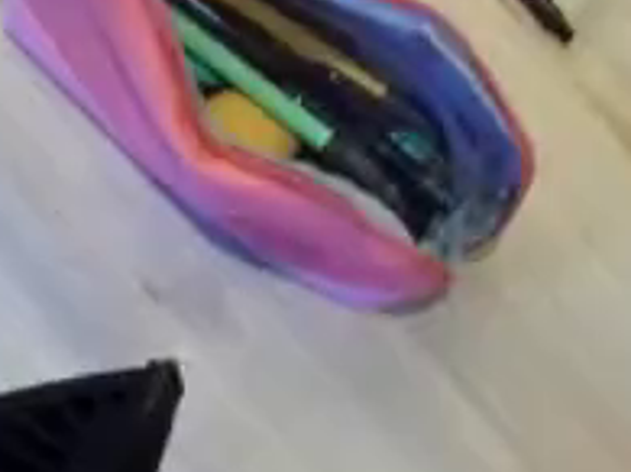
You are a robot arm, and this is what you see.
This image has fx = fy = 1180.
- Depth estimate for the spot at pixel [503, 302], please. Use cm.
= 51.8
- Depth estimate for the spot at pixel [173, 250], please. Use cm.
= 50.2
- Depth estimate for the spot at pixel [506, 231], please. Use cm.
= 52.5
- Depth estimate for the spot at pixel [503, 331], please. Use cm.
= 51.5
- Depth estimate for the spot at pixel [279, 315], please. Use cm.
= 50.3
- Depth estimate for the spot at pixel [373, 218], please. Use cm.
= 45.6
